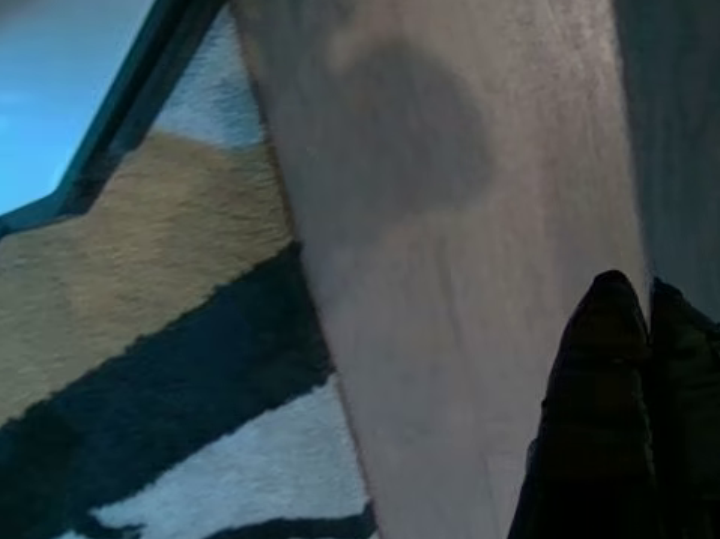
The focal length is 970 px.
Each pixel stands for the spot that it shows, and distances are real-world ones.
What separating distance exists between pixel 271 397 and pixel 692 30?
35.4 cm

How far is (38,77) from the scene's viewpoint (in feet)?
1.245

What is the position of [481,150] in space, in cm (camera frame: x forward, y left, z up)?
(60.3, -7.6, 7.2)

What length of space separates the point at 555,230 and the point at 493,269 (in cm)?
4.7

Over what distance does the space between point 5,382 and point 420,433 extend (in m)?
0.272

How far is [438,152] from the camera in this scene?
0.607 meters

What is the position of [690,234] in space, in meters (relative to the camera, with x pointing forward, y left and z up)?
(0.596, -0.209, 0.023)

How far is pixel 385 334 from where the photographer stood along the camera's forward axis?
0.642 meters

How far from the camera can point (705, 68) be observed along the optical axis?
569mm

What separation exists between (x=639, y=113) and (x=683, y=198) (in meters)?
0.060

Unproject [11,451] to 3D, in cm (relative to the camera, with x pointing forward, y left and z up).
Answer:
(69.9, 22.9, -12.4)

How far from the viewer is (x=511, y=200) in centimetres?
60.8

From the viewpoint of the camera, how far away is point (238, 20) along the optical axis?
1.985 feet

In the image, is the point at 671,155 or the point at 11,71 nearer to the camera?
the point at 11,71

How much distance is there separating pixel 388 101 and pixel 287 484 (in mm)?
268

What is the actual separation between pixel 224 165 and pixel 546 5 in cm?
21.6

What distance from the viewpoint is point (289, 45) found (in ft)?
1.982

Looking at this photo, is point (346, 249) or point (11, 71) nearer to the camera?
point (11, 71)

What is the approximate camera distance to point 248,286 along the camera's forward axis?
2.113 ft

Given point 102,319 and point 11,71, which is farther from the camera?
point 102,319

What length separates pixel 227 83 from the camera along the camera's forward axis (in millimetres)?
612
